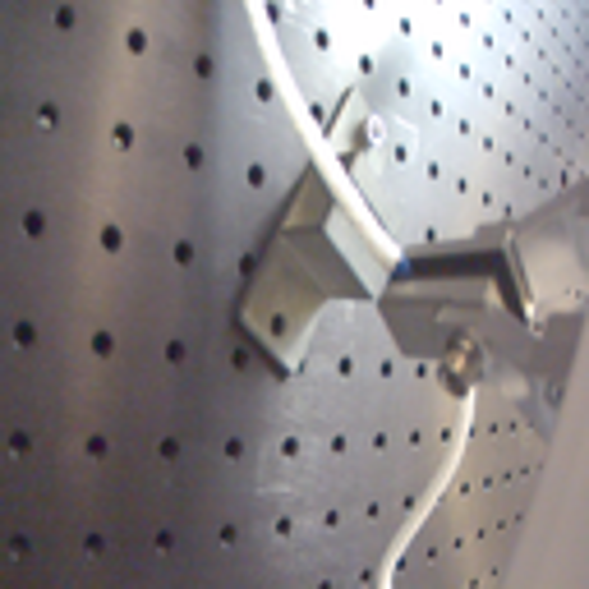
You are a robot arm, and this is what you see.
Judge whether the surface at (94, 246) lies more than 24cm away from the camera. No
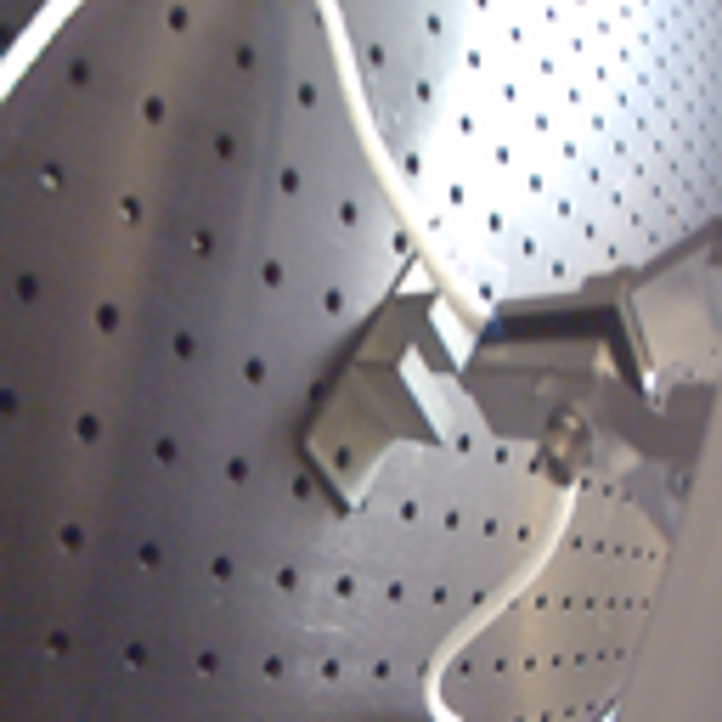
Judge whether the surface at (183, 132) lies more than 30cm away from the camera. No
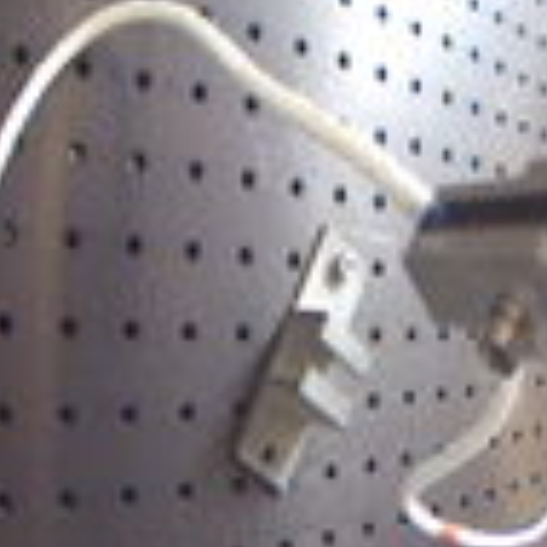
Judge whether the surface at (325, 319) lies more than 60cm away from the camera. No
